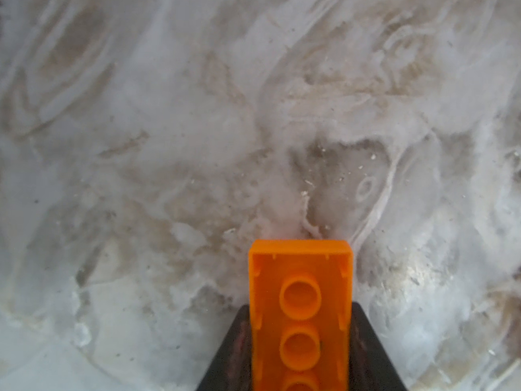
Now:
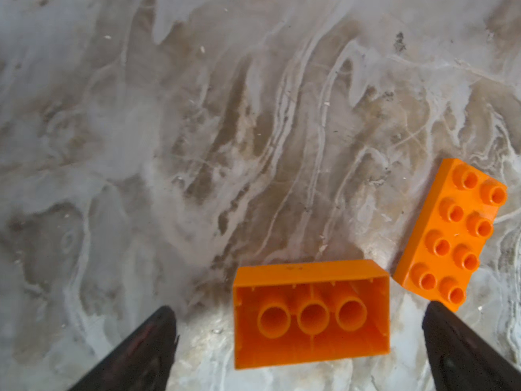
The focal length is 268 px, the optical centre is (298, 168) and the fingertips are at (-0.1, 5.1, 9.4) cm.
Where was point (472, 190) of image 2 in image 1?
out of view
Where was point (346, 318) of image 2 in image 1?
out of view
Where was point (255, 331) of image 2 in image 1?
out of view
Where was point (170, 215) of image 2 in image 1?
[489, 195]
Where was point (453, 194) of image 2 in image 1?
out of view
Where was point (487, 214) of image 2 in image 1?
out of view
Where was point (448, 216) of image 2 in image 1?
out of view
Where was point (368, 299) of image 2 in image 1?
out of view
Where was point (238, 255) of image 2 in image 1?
out of view
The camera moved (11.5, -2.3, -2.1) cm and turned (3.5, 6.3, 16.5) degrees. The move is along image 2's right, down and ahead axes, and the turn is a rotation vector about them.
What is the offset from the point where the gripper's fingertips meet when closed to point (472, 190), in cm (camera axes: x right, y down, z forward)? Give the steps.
Match in image 1: out of view, so can't triangulate
Depth: about 12.9 cm
Right of the camera = (x - centre x) * depth / focal length = (472 - 298) * 12.9 / 268 = 8.4 cm
Down from the camera = (y - centre y) * depth / focal length = (190 - 168) * 12.9 / 268 = 1.1 cm
From the fingertips = (right, down, depth) - fingertips = (8.4, 1.1, 12.9) - (-0.1, 5.1, 9.4) = (8.5, -4.0, 3.5) cm
Between the fingers? no
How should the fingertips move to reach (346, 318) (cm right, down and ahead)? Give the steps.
Match in image 1: out of view, so can't triangulate
Depth: about 11.3 cm
Right of the camera: about 2.0 cm
Down from the camera: about 5.9 cm
From the fingertips = (right, down, depth) - fingertips = (2.0, 5.9, 11.3) - (-0.1, 5.1, 9.4) = (2.1, 0.8, 1.9) cm
Between the fingers? maybe
